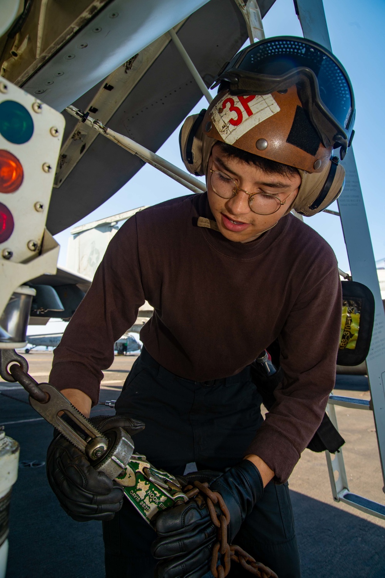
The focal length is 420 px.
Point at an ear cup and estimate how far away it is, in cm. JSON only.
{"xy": [195, 145], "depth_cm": 82.1}
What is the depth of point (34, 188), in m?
0.452
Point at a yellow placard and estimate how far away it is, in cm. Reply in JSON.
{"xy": [350, 323], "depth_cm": 99.6}
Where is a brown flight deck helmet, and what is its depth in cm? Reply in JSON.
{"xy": [280, 116], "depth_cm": 70.1}
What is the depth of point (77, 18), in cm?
61.9
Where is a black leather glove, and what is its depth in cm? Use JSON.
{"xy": [84, 478], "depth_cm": 56.6}
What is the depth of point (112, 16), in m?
0.625
